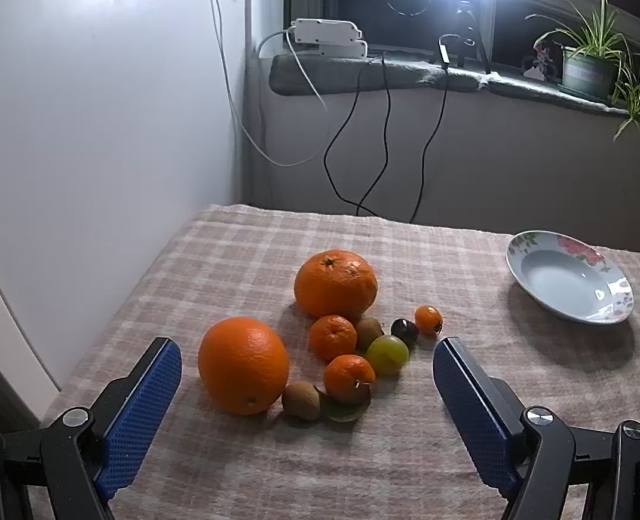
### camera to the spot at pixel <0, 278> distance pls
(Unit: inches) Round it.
7 in.

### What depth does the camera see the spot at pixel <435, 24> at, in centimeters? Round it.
116 cm.

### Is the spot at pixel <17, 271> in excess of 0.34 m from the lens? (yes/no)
No.

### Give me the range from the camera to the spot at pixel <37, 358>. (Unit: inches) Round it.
9 in.

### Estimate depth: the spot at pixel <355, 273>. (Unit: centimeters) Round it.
31 cm.

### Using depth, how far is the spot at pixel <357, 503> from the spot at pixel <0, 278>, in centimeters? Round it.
28 cm.

